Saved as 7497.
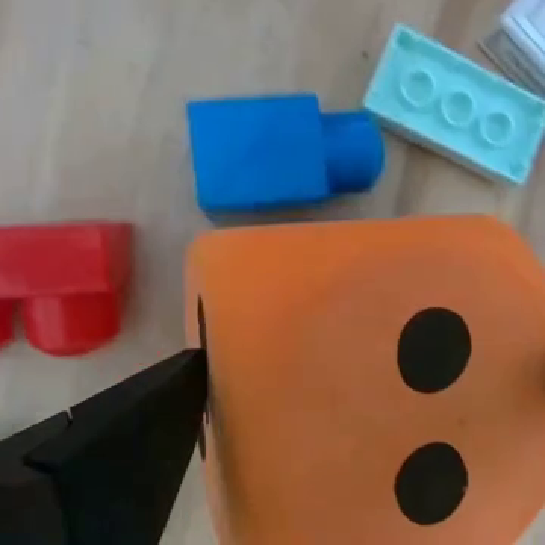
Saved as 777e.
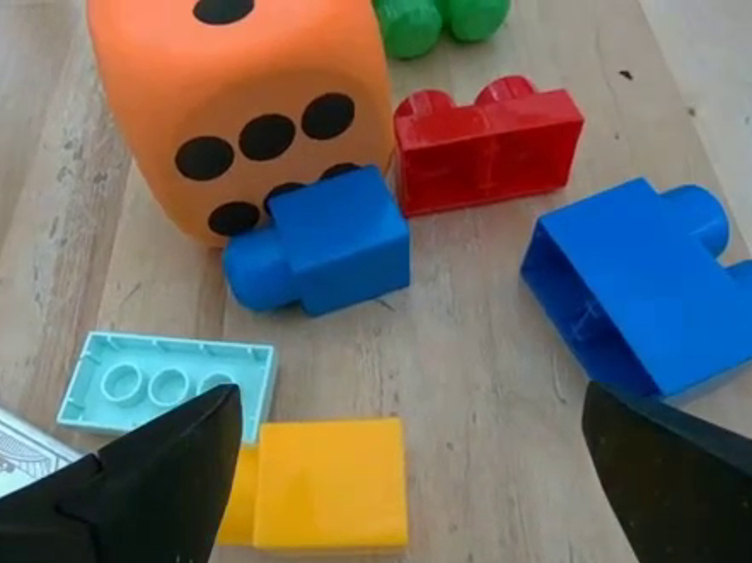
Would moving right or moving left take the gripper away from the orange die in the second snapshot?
Right.
